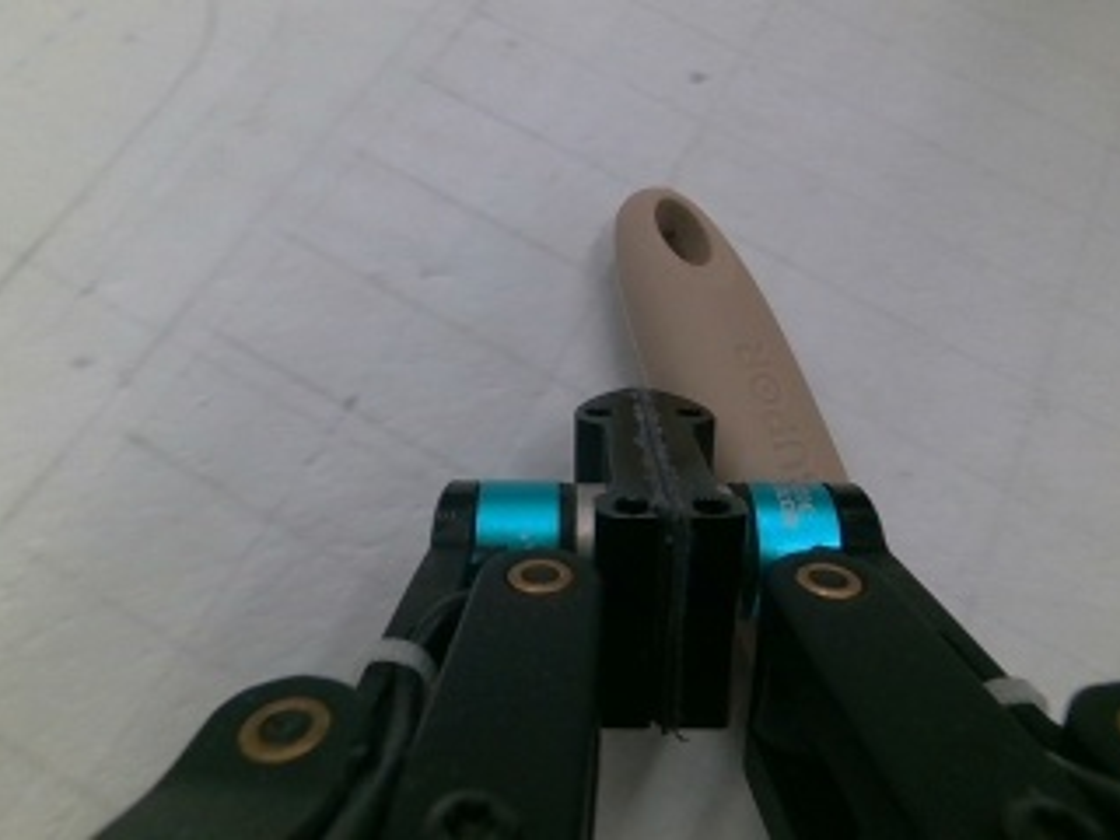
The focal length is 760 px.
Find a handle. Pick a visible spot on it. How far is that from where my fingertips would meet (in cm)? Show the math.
Where the fingertips would meet: at (628, 470), depth: about 11.4 cm
Handle: at (715, 355), depth: about 9.6 cm
Forward = object depth - fingertip depth = 9.6 - 11.4 = -1.8 cm
Right of the fingertips: about 0.9 cm
Down from the fingertips: about -1.6 cm
Distance = sqrt(forward^2 + right^2 + down^2) = sqrt((-1.8)^2 + 0.9^2 + (-1.6)^2) = 2.6 cm
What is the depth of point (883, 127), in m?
0.141
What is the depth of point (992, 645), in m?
0.110
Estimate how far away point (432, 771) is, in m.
0.047
